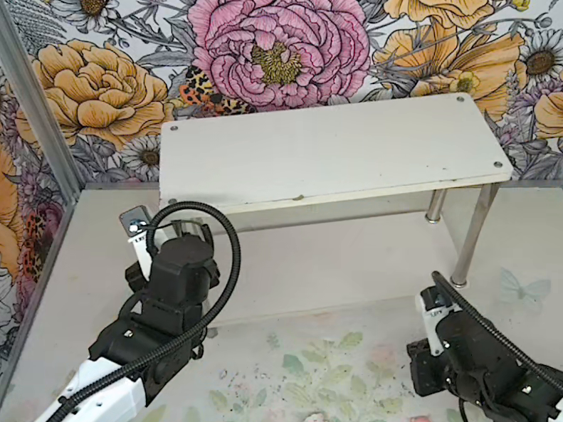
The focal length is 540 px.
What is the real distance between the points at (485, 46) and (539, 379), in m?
0.67
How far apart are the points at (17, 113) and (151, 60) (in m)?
0.27
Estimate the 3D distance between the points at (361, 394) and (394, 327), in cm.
14.8
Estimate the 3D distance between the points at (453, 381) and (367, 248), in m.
0.36
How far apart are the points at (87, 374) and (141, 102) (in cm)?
71.8
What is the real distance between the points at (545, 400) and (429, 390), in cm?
19.3
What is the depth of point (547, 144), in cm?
120.0
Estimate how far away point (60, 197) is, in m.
1.21
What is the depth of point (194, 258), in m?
0.58
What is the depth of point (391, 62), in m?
1.04
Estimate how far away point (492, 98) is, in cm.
109.6
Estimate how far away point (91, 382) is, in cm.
50.2
